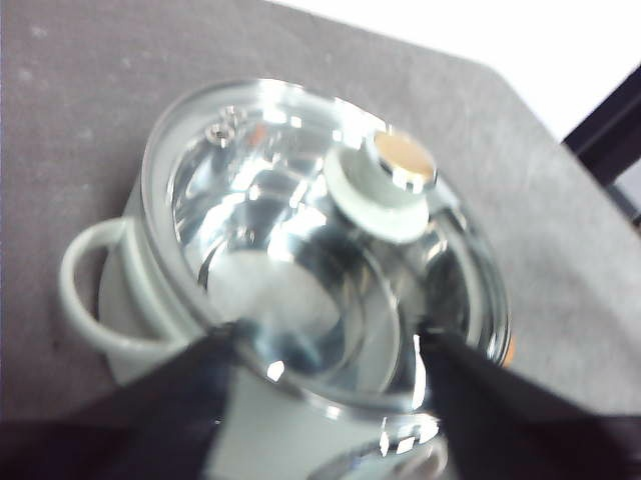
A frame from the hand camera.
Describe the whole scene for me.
A pale green pot with a see-through lid sits on a dark grey surface, and the inside looks shiny and empty. The lid has a pale knob with a tan top, and a looped handle sticks out from the pot's left side. Dark, blurry shapes, probably the gripper's fingers, reach in from the bottom of the view.
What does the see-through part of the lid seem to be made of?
It looks like clear glass with a shiny metal rim.
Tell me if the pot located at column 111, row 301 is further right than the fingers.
No
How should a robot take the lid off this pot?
Grip the knob on top firmly and lift the lid straight up slowly, so the glass doesn't knock against anything.
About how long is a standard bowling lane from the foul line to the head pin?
About 18 metres (60 feet)
